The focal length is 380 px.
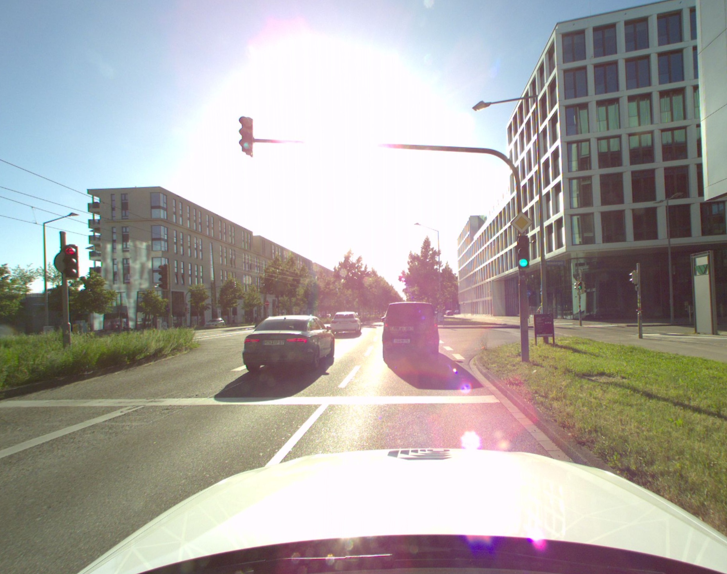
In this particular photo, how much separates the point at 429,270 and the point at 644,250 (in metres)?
25.6

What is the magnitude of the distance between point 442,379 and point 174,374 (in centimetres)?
679

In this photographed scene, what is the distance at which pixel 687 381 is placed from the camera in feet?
18.4

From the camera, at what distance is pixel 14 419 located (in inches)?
248

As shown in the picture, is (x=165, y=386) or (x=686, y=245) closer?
(x=165, y=386)

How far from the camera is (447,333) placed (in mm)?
21835

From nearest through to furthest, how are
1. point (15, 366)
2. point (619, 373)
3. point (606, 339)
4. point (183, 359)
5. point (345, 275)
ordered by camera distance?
1. point (619, 373)
2. point (15, 366)
3. point (183, 359)
4. point (606, 339)
5. point (345, 275)

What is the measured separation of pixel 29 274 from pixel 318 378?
317 ft

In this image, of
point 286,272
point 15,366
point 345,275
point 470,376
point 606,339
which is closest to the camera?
point 470,376

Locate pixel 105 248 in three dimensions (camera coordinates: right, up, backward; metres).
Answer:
(-45.05, 6.55, -74.99)

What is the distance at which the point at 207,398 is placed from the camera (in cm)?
723

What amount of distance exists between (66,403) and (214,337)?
17.9 meters

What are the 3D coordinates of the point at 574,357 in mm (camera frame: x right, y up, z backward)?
(5471, -1784, -9118)

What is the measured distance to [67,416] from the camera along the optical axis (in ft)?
21.0

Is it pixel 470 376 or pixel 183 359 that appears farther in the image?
pixel 183 359

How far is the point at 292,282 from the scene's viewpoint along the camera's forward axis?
68607 millimetres

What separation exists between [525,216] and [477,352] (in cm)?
473

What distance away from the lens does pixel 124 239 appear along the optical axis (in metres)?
74.9

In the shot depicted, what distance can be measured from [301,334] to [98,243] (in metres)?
80.4

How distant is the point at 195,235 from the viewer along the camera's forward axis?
85.4 metres

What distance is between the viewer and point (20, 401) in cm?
779

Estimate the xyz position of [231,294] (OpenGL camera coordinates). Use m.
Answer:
(-21.79, -1.40, -68.18)

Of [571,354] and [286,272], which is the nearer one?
[571,354]
